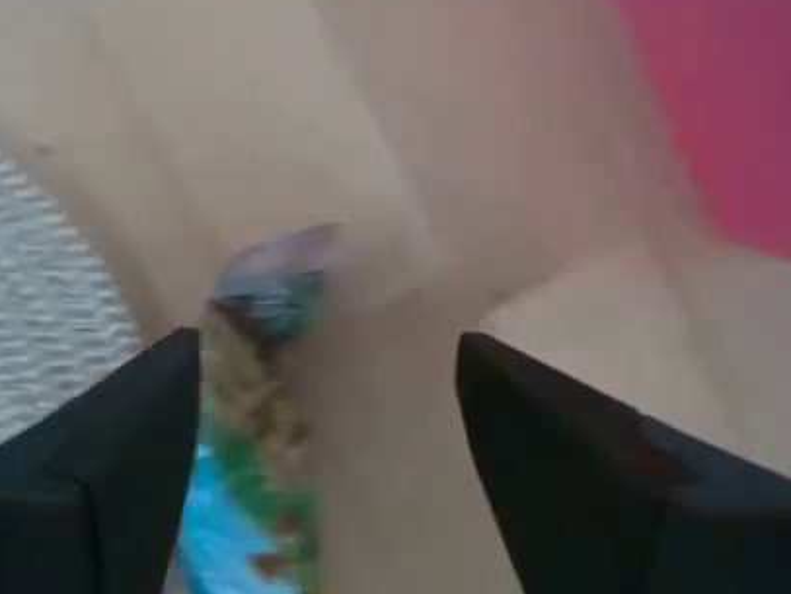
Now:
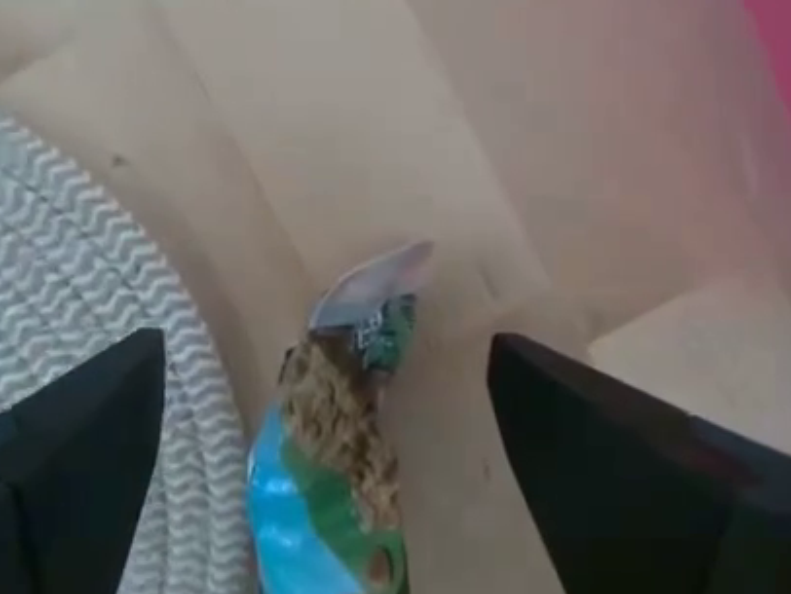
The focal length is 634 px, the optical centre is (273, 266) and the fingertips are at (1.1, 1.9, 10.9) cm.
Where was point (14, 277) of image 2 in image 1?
out of view
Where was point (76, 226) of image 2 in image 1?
[1, 211]
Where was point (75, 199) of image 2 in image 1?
out of view
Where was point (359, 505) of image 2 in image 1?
[264, 466]
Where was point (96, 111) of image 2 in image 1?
[19, 102]
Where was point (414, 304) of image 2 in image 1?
[321, 280]
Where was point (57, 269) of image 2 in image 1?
out of view
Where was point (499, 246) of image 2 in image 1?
[403, 230]
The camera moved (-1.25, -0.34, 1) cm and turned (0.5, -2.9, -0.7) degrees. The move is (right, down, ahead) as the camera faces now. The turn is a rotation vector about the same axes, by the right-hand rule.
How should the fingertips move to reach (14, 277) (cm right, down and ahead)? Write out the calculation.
Match in image 1: out of view, so can't triangulate
Estimated depth ≈ 14.5 cm
Right of the camera = (x - centre x) · depth / focal length = (14 - 273) · 14.5 / 634 = -5.9 cm
Down from the camera = (y - centre y) · depth / focal length = (277 - 266) · 14.5 / 634 = 0.3 cm
Offset = (right, down, depth) - fingertips = (-5.9, 0.3, 14.5) - (1.1, 1.9, 10.9) = (-7.0, -1.6, 3.6) cm
Would closing now pinch that exact spot? no
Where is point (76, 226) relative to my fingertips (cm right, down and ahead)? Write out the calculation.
Match in image 1: (1, 211)
Lens distortion: small
Without the rotation = (1, 211) rotated by (-0.5, 2.9, 0.7) degrees = (39, 215)
Parallax in x = 39 - 76 = -37 px
Pixels from centre = 39 - 273 = -234 px
Depth = (focal length · move right - pixels from centre · move ahead) / parallax = (634 · (-1.25) - (-234) · 1) / (-37) = (-792.5 - (-234)) / (-37) = -558.5 / (-37) = 15.1 cm
Right of the camera = (x - centre x) · depth / focal length = (76 - 273) · 15.1 / 634 = -4.7 cm
Down from the camera = (y - centre y) · depth / focal length = (226 - 266) · 15.1 / 634 = -1.0 cm
Offset = (right, down, depth) - fingertips = (-4.7, -1.0, 15.1) - (1.1, 1.9, 10.9) = (-5.8, -2.9, 4.2) cm
Would closing now pinch that exact spot? no
